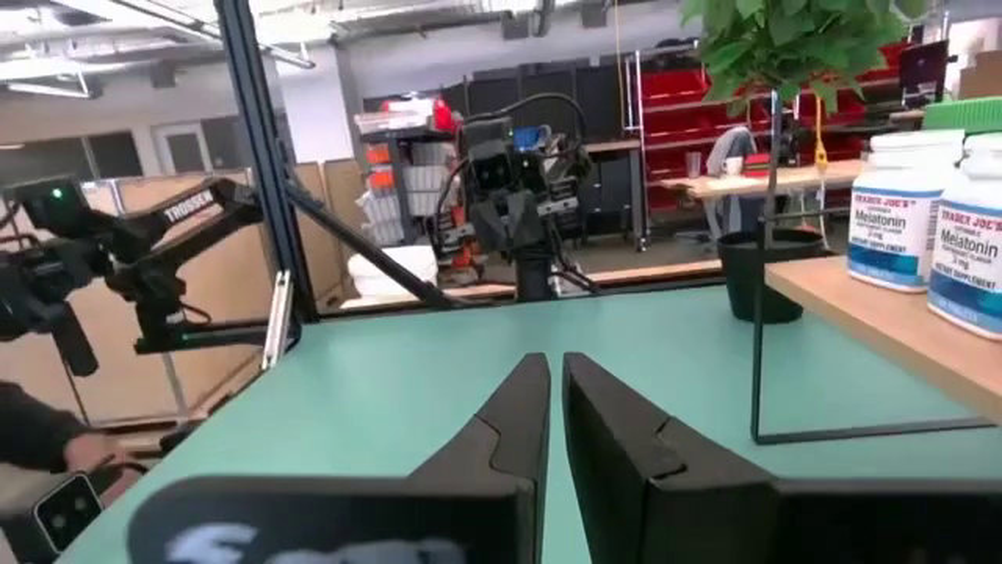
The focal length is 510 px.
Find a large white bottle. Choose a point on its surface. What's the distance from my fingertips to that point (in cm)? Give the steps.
Where the fingertips would meet: pixel (553, 370), depth ≈ 10.9 cm
Large white bottle: pixel (905, 177), depth ≈ 26.9 cm
Forward = object depth - fingertip depth = 26.9 - 10.9 = 16.0 cm
Right of the fingertips ≈ 20.6 cm
Down from the fingertips ≈ -7.6 cm
Distance = sqrt(forward^2 + right^2 + down^2) = sqrt(16.0^2 + 20.6^2 + (-7.6)^2) = 27.2 cm
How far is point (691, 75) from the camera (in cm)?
387.3
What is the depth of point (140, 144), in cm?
399.0
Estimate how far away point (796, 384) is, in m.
0.472
